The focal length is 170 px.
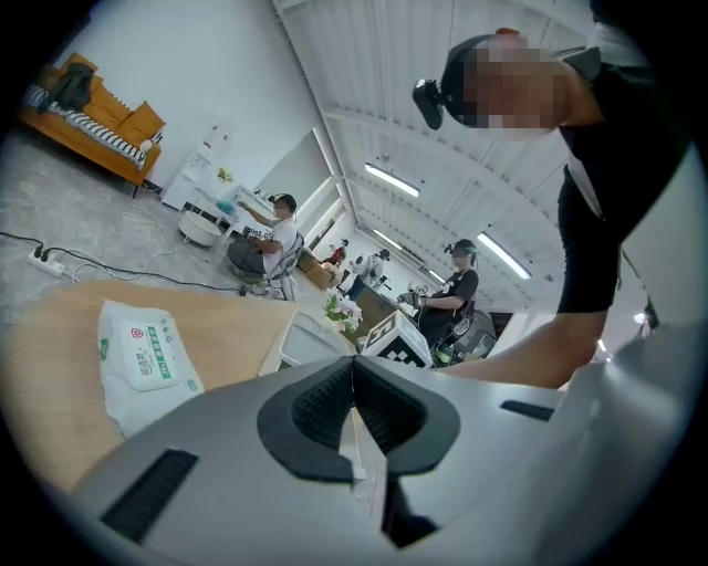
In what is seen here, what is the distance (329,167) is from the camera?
3827mm

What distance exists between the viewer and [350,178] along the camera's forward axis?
4124 millimetres

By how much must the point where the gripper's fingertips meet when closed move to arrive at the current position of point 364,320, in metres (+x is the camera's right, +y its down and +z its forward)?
(0.075, 0.262, 1.075)

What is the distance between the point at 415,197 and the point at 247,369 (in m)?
3.985

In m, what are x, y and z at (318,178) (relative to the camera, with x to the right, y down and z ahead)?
(-0.893, -2.516, 3.828)

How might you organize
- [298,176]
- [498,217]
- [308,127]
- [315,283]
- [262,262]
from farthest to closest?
[315,283] → [298,176] → [308,127] → [498,217] → [262,262]

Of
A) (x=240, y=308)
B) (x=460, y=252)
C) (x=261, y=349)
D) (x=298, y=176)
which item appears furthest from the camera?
(x=298, y=176)

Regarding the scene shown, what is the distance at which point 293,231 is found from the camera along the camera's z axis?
5.263ft

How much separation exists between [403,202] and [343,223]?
2.231 m

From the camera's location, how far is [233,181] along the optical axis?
2169 mm

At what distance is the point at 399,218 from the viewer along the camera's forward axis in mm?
4587

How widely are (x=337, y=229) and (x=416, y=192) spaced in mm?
3152

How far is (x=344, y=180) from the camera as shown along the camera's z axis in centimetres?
446.9

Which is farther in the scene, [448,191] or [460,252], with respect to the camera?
[448,191]

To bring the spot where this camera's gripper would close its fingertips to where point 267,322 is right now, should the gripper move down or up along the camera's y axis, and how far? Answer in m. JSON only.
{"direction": "down", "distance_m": 0.092}

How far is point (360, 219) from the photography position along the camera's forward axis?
5.471 m

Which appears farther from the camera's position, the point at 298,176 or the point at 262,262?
the point at 298,176

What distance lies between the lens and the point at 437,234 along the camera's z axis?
393.5 centimetres

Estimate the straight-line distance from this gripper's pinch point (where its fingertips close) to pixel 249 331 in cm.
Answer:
40.6

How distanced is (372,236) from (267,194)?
3667 millimetres

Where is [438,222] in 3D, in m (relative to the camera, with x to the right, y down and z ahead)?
(2.017, -1.281, 3.563)

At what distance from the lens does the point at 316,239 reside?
5266 mm

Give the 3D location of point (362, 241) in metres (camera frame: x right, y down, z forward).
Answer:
(0.308, -1.192, 5.488)

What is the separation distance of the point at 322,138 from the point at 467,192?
311.6 centimetres

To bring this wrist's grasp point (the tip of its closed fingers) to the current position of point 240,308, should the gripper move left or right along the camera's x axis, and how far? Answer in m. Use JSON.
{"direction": "left", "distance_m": 0.341}

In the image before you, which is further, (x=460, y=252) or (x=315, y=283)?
(x=315, y=283)

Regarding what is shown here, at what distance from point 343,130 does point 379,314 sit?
12.018 feet
